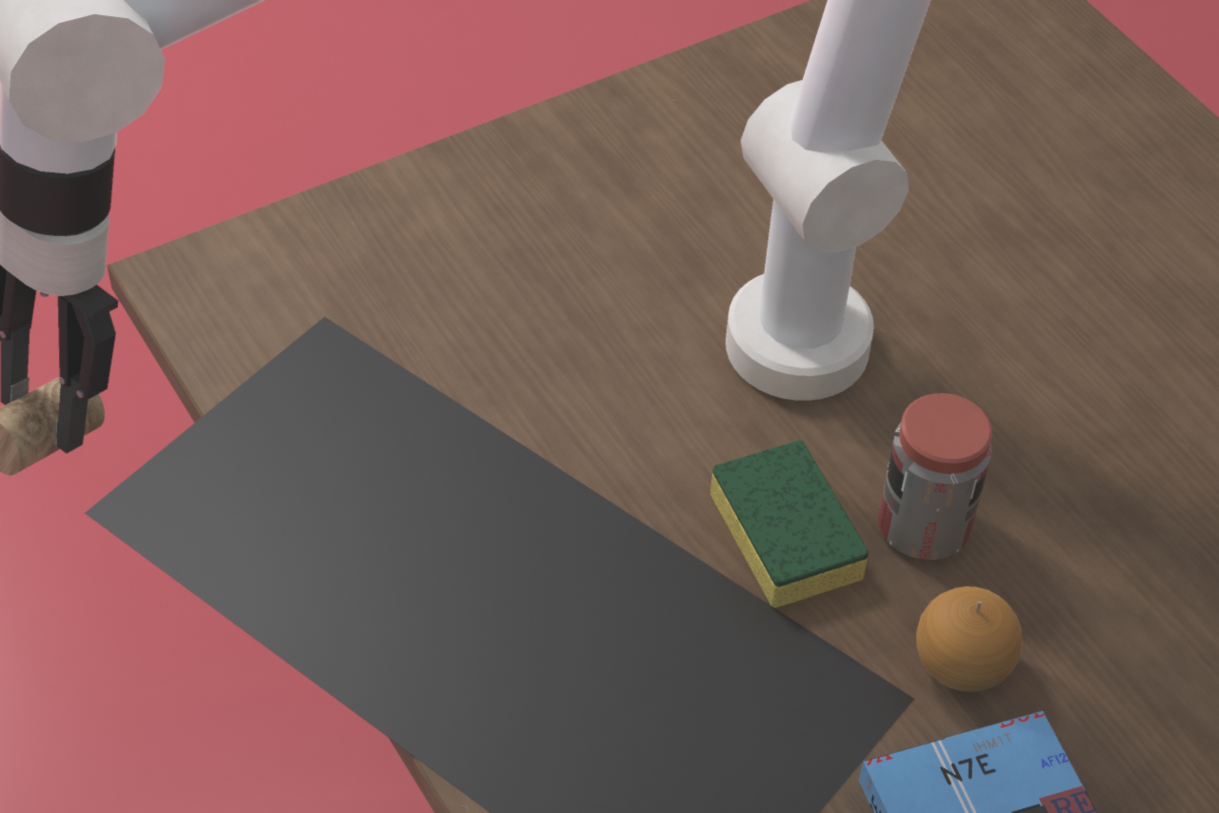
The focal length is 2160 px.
Operator: What's the z-distance of the sponge @ (789, 524) from the camera in m? Number only.
Robot: 1.44
Operator: What's the z-distance of the jar @ (935, 476) from the camera in m? Number only.
Robot: 1.40
Operator: What's the z-distance of pixel (980, 794) from the camera in m? Number only.
Robot: 1.32
Operator: What's the z-distance of the cylinder @ (37, 426) from the camera in m? Number only.
Robot: 1.27
Operator: What's the z-distance of pixel (985, 199) from the camera in m? Number only.
Robot: 1.70
